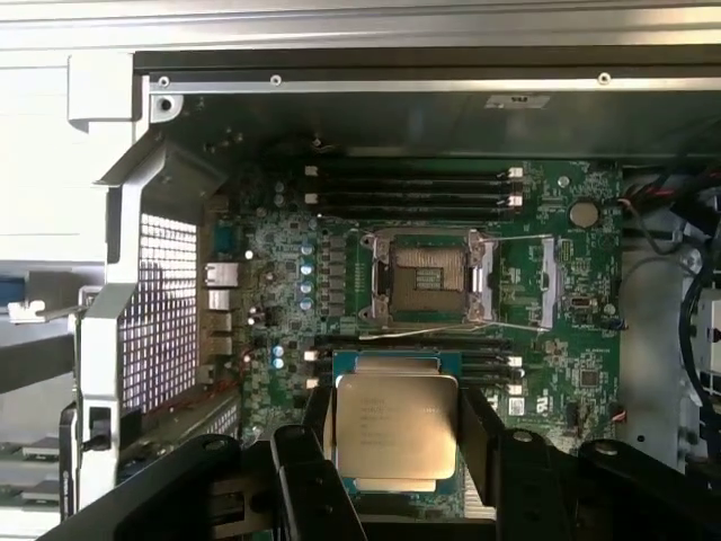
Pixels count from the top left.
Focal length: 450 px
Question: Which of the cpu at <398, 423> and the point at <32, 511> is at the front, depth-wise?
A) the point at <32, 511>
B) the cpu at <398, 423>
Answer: B

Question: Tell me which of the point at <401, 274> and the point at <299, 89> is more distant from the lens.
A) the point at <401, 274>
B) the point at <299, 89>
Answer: A

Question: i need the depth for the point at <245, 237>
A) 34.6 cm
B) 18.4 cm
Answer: A

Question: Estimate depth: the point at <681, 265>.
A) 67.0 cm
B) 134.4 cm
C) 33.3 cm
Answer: C

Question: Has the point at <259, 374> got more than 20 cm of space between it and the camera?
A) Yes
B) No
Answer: A

